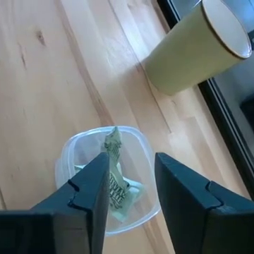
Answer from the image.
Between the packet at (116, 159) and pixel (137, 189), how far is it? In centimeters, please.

Close to 3.1 cm.

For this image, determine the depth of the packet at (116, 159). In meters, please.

0.198 m, roughly.

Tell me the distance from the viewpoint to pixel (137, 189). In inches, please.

About 7.3 in.

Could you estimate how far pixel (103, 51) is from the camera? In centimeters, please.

Maybe 31.4 cm.

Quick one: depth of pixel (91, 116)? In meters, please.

Pixel (91, 116) sits about 0.263 m away.

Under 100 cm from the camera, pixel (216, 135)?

Yes

